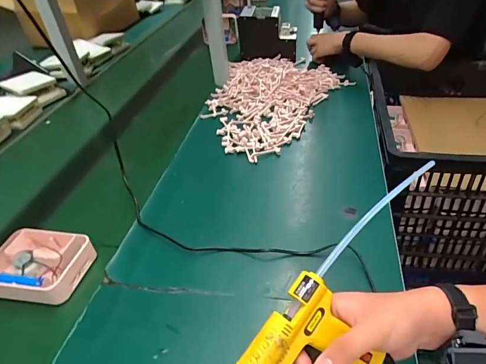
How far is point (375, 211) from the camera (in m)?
0.415
